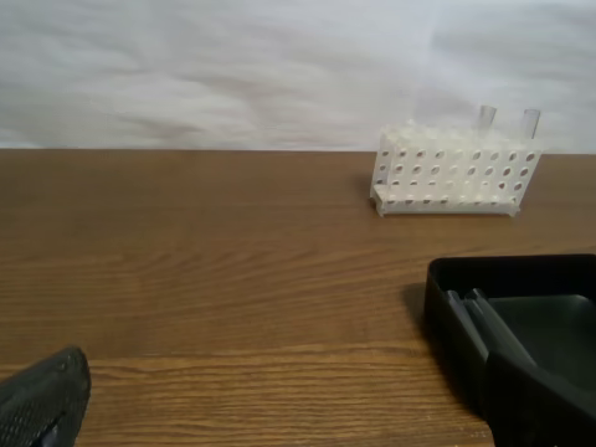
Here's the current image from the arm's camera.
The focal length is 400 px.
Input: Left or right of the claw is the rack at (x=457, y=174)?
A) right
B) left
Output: A
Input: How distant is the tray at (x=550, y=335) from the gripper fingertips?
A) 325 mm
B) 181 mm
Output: A
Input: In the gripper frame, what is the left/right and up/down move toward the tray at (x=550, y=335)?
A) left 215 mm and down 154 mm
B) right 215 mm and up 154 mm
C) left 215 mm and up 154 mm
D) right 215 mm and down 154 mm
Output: D
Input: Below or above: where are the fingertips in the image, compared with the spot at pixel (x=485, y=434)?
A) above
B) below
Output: A
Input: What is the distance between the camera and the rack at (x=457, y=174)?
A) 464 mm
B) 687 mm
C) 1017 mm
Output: A
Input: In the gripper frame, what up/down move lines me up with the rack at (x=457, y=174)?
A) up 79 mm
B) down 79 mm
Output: B
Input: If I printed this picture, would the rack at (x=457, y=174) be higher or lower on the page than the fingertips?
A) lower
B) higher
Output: B
